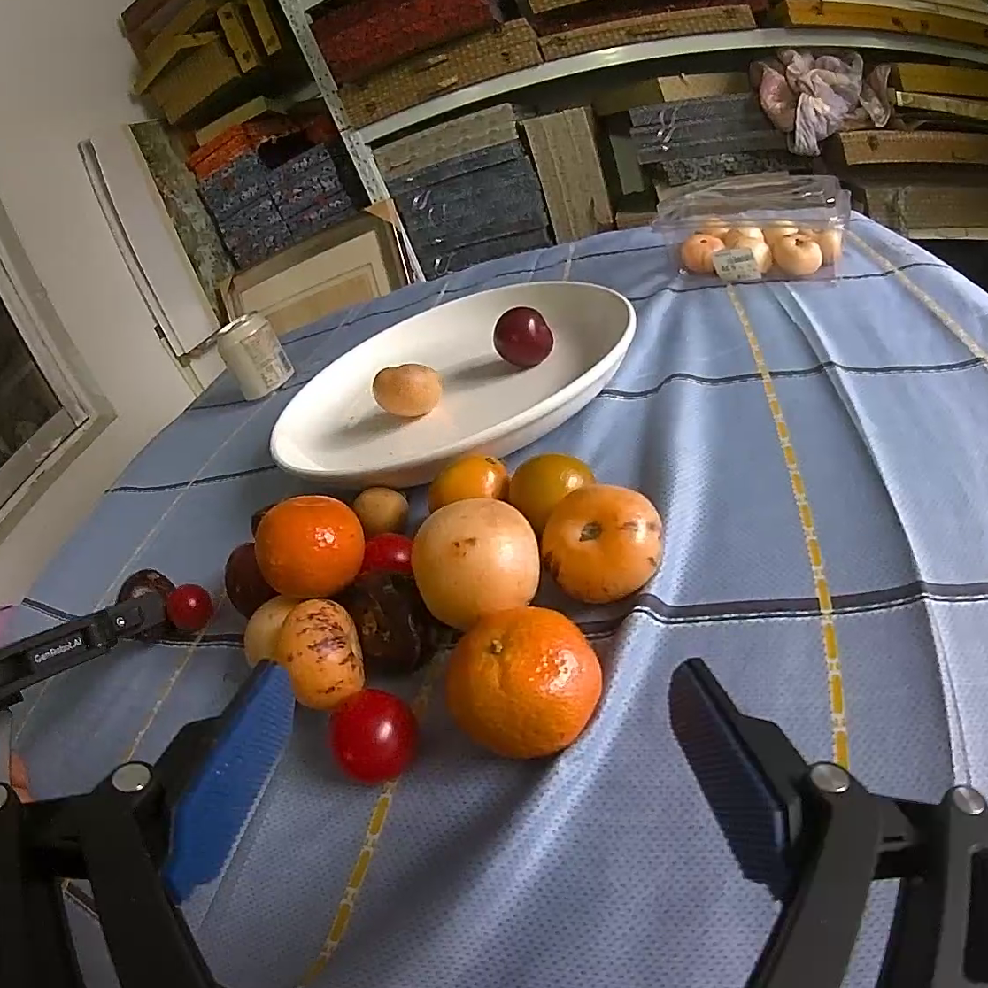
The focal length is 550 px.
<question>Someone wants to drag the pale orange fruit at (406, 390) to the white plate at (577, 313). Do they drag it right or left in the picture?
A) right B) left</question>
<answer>A</answer>
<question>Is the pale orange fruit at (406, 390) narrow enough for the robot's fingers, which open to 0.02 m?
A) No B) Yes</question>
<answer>A</answer>
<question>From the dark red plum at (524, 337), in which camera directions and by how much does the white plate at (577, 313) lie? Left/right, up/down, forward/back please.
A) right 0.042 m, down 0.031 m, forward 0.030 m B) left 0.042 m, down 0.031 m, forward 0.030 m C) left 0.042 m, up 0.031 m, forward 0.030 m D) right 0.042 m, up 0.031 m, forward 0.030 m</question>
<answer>D</answer>
